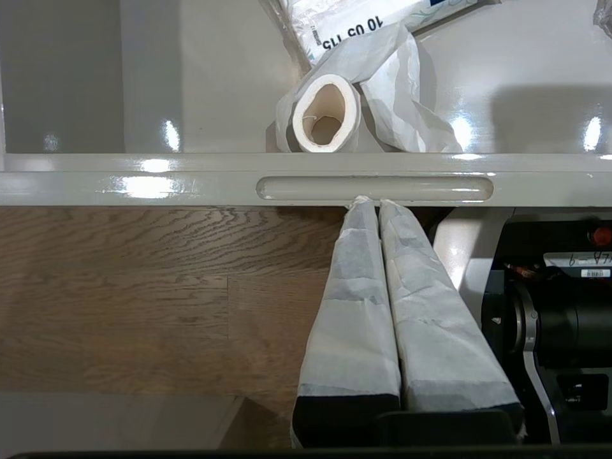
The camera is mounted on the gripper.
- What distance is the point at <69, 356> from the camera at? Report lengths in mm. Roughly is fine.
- 893 mm
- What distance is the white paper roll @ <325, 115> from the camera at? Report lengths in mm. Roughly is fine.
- 345 mm
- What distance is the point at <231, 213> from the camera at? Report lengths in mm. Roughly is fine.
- 839 mm
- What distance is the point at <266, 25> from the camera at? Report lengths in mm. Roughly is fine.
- 420 mm
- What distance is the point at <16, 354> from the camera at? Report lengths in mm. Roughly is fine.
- 906 mm
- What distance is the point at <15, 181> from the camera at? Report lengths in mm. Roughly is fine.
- 231 mm
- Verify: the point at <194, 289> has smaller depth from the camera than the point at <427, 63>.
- No
